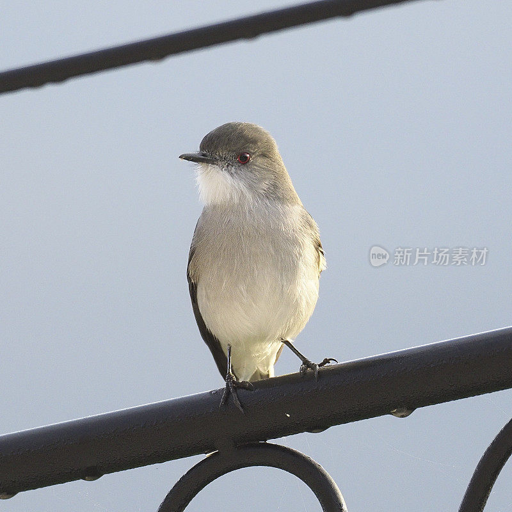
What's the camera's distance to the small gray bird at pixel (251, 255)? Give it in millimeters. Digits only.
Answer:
484
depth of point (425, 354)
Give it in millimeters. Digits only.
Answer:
303
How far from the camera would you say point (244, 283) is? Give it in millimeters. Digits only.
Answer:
485
